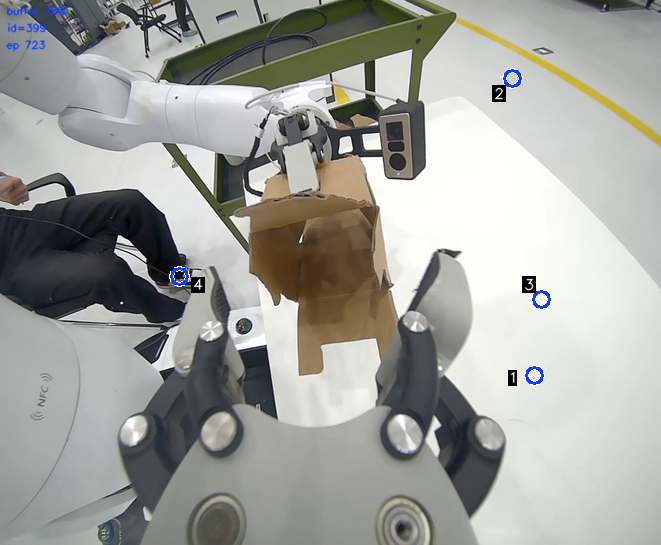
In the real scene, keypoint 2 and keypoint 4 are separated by 2457 mm, point to point.
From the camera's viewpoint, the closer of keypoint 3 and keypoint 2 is keypoint 3.
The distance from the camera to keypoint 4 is 1086 mm.
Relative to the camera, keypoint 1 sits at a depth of 303 mm.
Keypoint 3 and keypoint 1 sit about 112 mm from each other.
